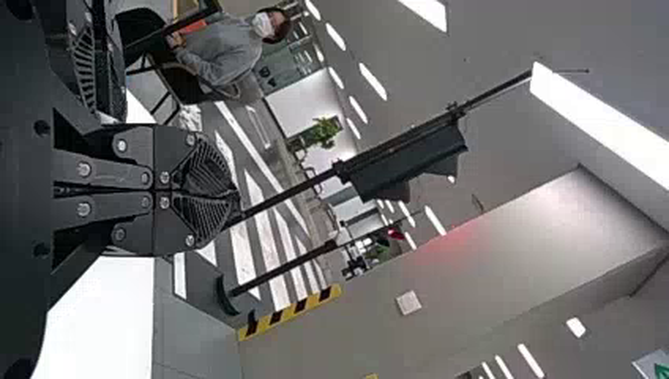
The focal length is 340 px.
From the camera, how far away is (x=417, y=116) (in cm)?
546.3

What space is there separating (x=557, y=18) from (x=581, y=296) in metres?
1.74

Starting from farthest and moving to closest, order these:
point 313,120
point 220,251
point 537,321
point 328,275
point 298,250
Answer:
point 313,120, point 328,275, point 298,250, point 220,251, point 537,321

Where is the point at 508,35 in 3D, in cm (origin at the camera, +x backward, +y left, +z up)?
(-265.4, -132.0, 119.1)

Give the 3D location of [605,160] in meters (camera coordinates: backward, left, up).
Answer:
(-2.168, -1.694, 0.177)

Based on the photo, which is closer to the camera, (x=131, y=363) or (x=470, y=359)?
(x=131, y=363)

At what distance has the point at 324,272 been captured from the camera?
22.898ft

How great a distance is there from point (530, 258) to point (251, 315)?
2.12 m

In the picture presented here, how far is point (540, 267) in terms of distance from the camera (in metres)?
2.06

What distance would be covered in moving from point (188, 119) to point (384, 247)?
238.12 inches

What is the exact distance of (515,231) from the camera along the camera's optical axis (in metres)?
2.25

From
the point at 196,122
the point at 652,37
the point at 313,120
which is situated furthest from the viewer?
the point at 313,120

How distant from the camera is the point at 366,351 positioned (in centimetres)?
206.7

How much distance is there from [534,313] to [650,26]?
1604mm

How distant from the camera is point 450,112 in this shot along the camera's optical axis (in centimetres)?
201.4

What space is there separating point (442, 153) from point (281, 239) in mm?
3524

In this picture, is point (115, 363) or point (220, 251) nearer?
point (115, 363)

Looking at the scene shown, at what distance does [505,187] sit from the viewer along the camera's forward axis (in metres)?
3.70

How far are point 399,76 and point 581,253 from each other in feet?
13.03

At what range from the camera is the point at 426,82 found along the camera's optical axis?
4544mm

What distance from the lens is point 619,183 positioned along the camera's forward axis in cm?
214.6

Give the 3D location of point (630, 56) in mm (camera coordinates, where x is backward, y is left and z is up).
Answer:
(-1786, -1526, 693)

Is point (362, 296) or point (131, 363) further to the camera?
point (362, 296)
